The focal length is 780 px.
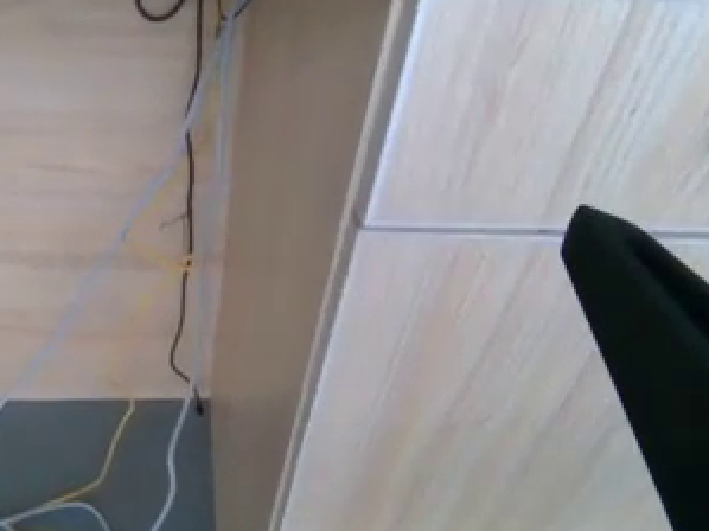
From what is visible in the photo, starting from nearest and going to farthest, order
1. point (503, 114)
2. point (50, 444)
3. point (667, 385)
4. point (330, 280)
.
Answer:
point (667, 385), point (503, 114), point (330, 280), point (50, 444)

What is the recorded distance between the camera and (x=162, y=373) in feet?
4.07

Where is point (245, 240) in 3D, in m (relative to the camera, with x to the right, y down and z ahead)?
(-0.104, -0.025, 0.780)

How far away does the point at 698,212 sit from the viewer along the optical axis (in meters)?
0.42

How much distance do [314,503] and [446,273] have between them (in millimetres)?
249

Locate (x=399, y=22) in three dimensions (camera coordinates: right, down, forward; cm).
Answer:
(1.9, -9.8, 32.6)

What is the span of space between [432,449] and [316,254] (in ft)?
0.57

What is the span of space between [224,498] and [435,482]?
1.670ft

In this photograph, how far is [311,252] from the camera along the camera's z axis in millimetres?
478

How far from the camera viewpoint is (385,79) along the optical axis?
1.132ft

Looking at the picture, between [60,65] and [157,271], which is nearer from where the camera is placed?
[60,65]

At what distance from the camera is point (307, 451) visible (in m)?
0.54

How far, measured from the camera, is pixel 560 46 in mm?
340

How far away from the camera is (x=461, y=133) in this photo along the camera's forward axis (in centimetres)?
36.6

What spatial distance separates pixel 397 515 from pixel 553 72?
0.39 m

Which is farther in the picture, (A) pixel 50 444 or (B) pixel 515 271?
(A) pixel 50 444

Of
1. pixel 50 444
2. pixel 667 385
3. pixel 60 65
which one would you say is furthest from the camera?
pixel 50 444

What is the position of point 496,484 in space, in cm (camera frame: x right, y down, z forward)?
(10.3, 15.9, 60.3)

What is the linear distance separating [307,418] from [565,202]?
0.694 feet

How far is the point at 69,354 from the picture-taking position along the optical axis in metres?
1.18

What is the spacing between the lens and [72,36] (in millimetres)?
823

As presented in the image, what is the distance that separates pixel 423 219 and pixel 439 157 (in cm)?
3.8

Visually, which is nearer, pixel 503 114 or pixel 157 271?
pixel 503 114
